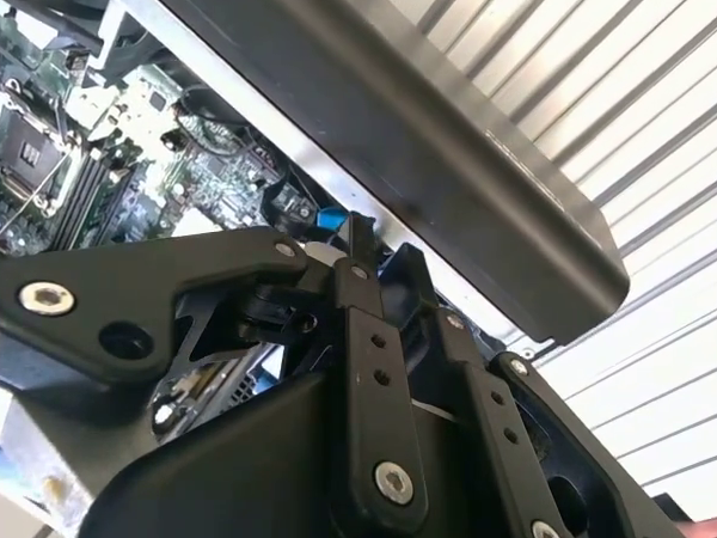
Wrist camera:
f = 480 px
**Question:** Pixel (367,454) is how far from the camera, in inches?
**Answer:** 2.7 in

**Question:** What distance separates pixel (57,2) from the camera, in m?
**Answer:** 0.228 m

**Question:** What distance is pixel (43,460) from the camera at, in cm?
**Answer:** 6.9 cm

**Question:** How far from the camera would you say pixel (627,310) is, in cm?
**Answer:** 33.1 cm

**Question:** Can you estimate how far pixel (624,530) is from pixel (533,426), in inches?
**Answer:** 1.2 in

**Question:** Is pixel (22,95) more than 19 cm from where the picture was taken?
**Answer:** yes

